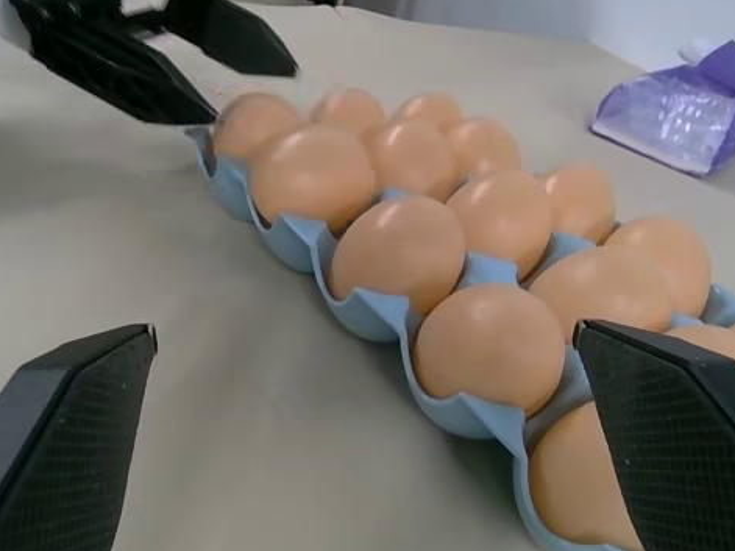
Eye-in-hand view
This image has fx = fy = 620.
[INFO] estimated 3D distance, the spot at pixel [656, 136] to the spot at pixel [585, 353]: 17.2 inches
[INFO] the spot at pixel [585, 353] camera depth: 4.1 inches
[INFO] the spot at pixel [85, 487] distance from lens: 2.8 inches
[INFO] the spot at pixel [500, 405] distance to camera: 6.5 inches
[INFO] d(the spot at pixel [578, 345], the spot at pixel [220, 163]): 7.9 inches
